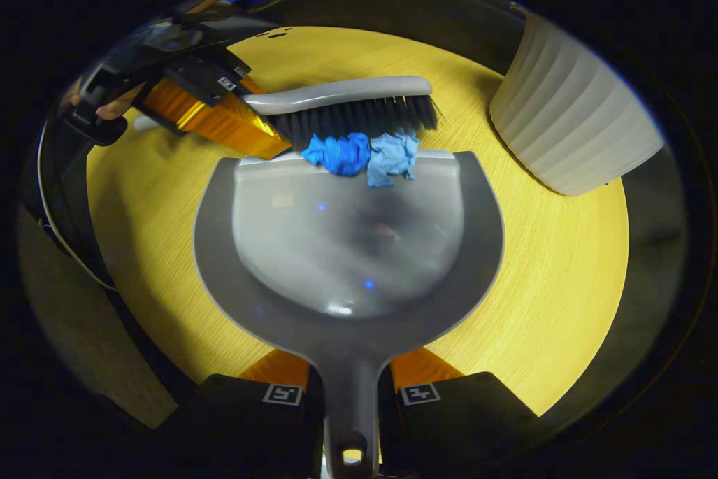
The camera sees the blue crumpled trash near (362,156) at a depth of 17 cm.
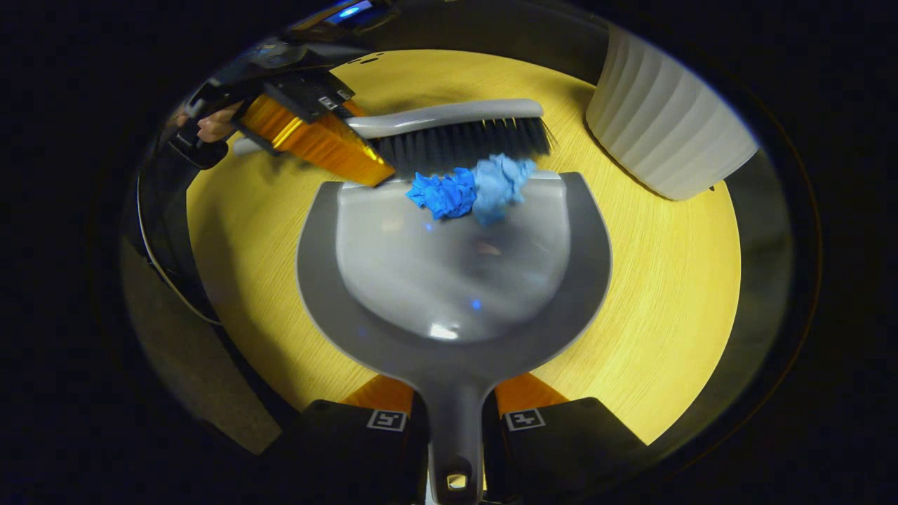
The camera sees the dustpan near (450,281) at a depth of 17 cm.
